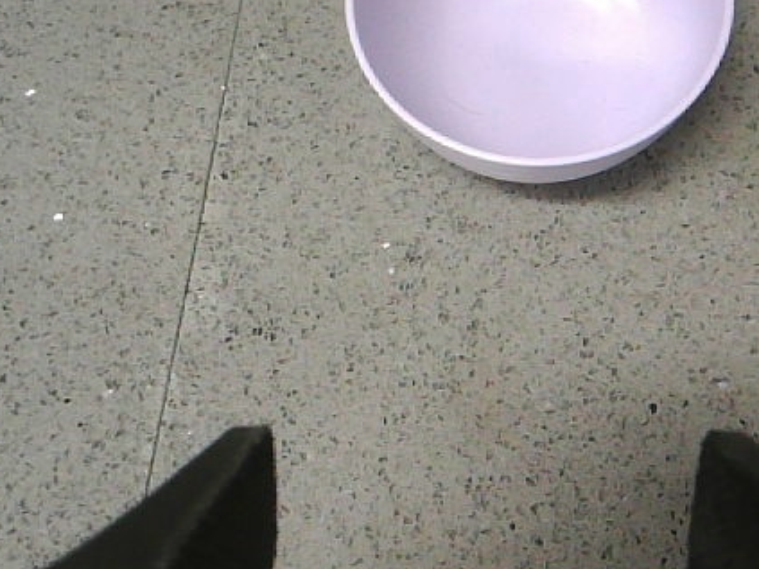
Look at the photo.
### What lateral offset do the fingertips have to make up to be aligned with the bowl at [540, 13]?
The side-to-side move that centers the gripper on the bowl at [540, 13] is 23 mm to the right.

### Give the depth of the bowl at [540, 13] relative to the camera.
The range from the camera to the bowl at [540, 13] is 360 mm.

